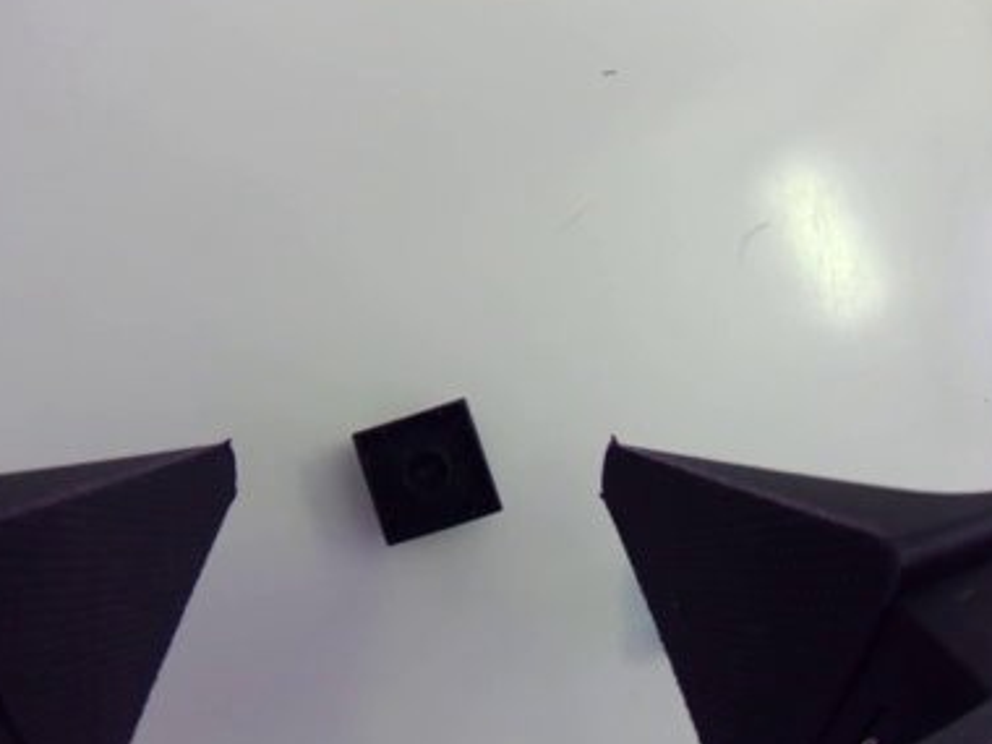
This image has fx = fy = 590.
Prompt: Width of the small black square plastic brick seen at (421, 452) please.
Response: I'd estimate 3.1 centimetres.

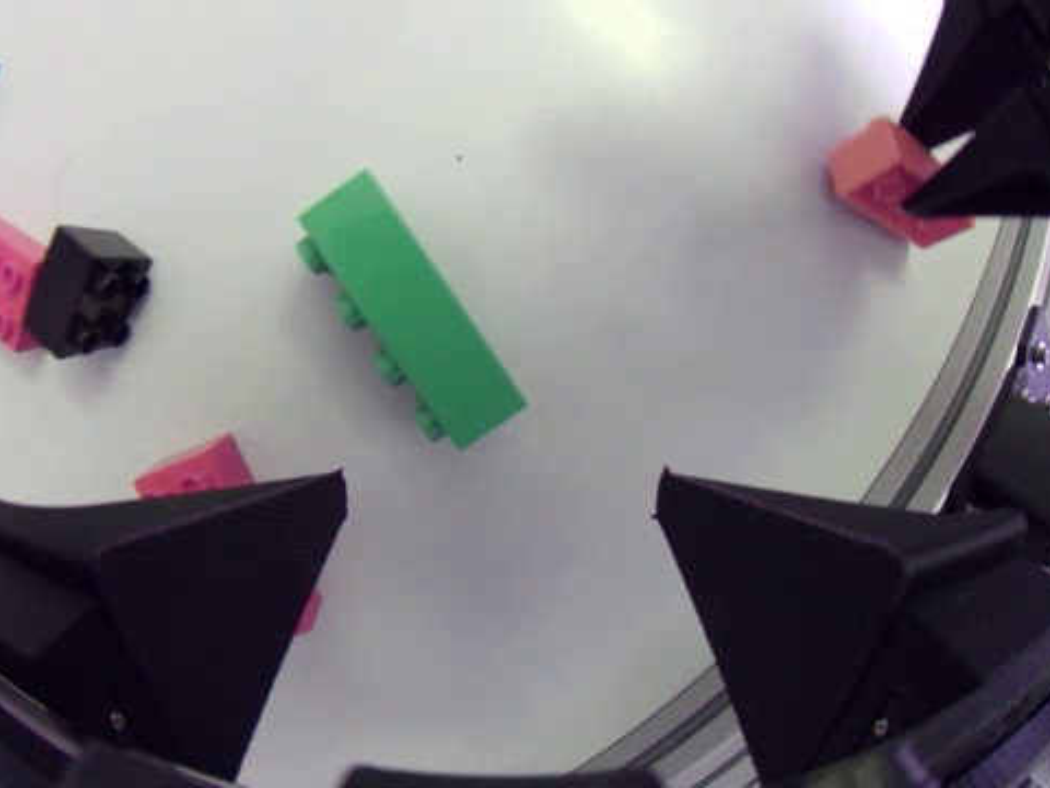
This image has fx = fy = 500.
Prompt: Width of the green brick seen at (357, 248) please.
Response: I'd estimate 1.8 centimetres.

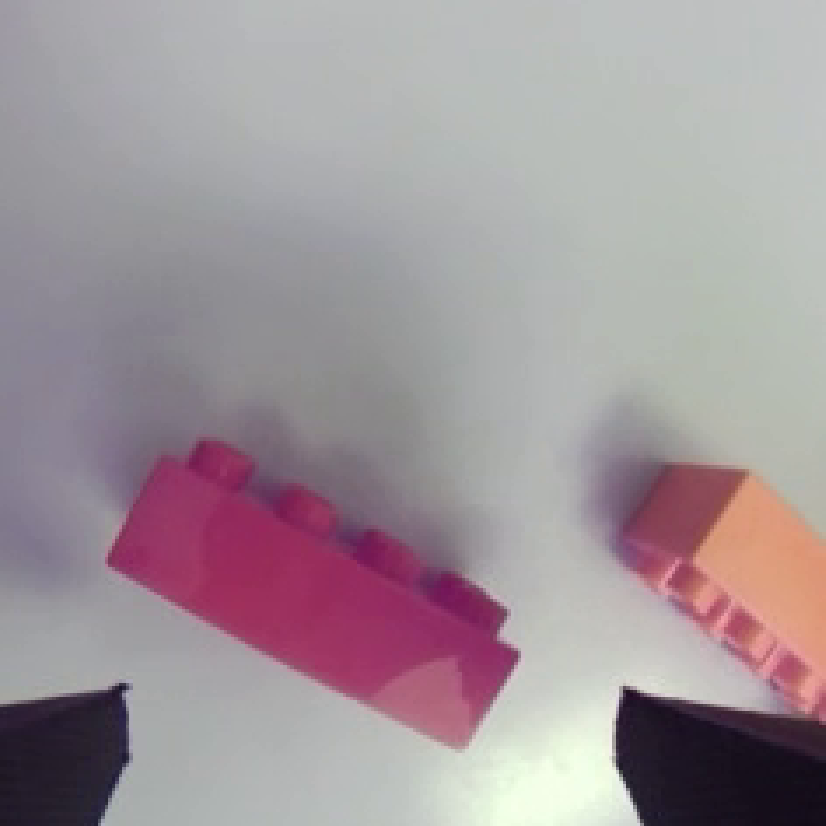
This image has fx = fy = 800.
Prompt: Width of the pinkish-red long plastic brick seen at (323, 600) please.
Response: I'd estimate 2.0 centimetres.

